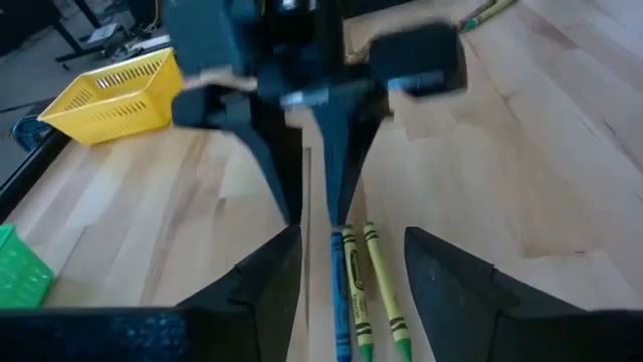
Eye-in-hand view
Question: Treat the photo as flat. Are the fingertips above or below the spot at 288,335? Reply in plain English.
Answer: In the photo, the fingertips are above the spot at 288,335.

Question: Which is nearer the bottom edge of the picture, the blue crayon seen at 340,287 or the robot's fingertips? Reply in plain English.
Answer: The blue crayon seen at 340,287 is closer to the bottom edge than the robot's fingertips.

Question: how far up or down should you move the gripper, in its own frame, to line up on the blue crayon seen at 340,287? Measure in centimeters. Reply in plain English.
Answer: The up/down move of the end effector in its own frame that lines it up with the blue crayon seen at 340,287 is 7.4 cm down.

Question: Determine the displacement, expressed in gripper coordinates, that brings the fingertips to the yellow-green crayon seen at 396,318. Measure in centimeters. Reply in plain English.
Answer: The fingertips will meet the yellow-green crayon seen at 396,318 after a gripper-frame move of 3.0 cm to the right, 7.8 cm down and 4.9 cm forward.

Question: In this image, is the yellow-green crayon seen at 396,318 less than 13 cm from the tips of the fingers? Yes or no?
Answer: yes

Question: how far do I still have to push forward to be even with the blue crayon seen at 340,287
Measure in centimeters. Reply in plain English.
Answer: The approach depth from the fingertips to the blue crayon seen at 340,287 is about 7.2 cm.

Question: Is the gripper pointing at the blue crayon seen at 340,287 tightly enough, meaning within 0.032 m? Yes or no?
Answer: no

